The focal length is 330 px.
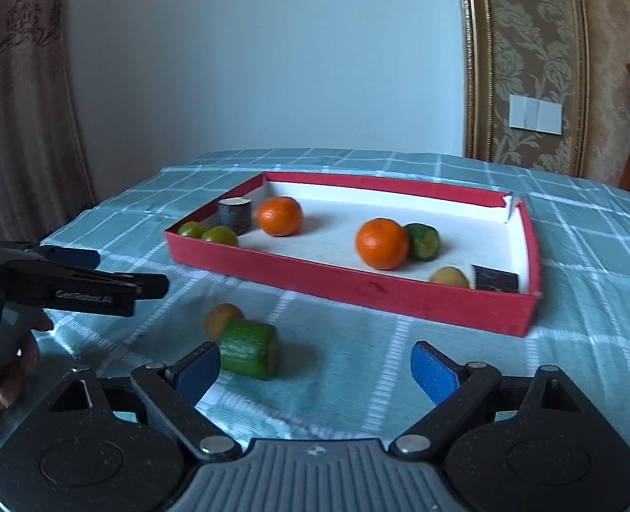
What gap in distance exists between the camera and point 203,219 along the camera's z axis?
346mm

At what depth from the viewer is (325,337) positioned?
215 millimetres

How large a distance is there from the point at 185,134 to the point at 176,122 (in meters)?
0.053

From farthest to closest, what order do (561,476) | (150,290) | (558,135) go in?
(558,135), (150,290), (561,476)

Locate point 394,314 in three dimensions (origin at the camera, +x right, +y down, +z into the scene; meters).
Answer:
(0.056, 0.041, 0.228)

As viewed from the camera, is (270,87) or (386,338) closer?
(386,338)

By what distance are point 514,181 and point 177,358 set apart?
54.0 cm

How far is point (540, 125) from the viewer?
27.71 inches

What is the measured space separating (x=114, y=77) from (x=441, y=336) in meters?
1.169

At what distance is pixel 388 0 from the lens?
2.204 ft

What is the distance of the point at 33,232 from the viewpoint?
0.811 m

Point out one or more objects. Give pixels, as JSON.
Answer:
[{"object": "small brown fruit", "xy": [222, 318]}]

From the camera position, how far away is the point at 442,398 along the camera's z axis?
9.7 cm

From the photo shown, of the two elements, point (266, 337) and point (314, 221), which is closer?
point (266, 337)

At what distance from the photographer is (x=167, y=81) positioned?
2.788 ft

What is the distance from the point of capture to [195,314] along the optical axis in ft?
0.795

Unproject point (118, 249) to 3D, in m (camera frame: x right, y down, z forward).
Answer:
(-0.240, -0.010, 0.356)

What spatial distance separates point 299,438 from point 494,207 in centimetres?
31.3
